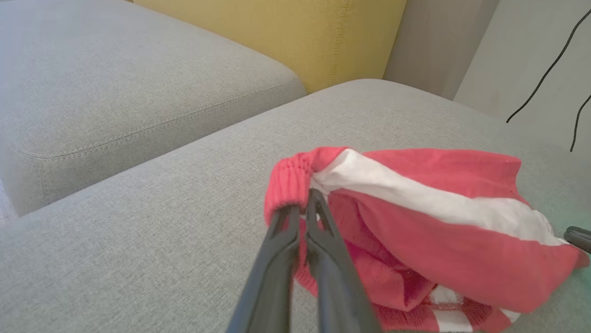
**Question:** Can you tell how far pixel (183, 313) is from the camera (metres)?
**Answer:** 0.160 m

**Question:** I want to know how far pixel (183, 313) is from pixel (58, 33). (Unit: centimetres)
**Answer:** 77.9 cm

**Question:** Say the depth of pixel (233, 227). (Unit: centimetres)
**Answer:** 21.4 cm

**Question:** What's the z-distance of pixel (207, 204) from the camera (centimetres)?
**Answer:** 23.3 cm

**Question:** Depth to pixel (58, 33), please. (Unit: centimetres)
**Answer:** 61.6 cm

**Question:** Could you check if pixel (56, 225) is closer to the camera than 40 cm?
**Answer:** yep

